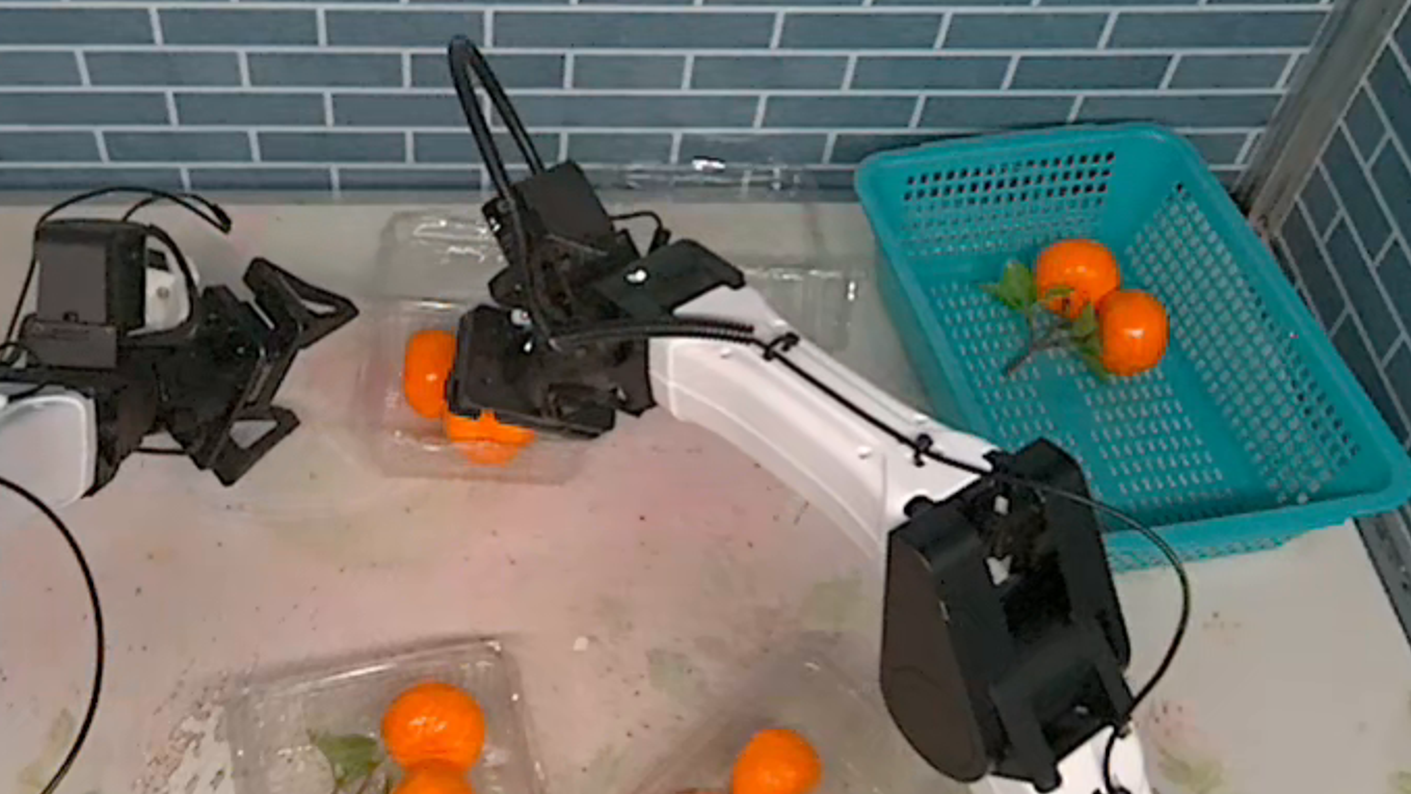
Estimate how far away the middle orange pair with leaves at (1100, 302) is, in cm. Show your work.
Real size: about 11.3 cm
Edge pixels: (1030, 258), (1169, 346)
Size in the image = sqrt((1169 - 1030)^2 + (346 - 258)^2) = 165 px
Focal length: about 1530 px
Depth = focal length * real size / size in the image = 1530 * 11.3 / 165 = 104.8 cm
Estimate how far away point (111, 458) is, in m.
0.796
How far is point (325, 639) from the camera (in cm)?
98.9
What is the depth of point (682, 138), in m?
1.234
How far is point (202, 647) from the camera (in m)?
0.982
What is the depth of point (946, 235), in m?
1.171
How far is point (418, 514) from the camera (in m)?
1.058
